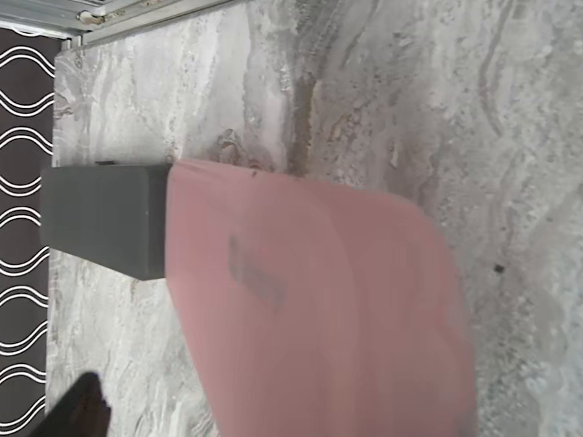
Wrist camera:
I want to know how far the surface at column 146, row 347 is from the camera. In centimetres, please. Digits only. 32.2
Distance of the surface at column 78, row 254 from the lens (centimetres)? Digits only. 33.1
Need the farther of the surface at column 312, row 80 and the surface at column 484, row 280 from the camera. surface at column 312, row 80
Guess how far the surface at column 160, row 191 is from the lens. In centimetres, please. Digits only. 26.4
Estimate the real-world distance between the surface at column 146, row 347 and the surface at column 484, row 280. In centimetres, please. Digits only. 24.4
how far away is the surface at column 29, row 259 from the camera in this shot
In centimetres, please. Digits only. 47.2
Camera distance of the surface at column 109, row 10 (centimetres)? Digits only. 42.6
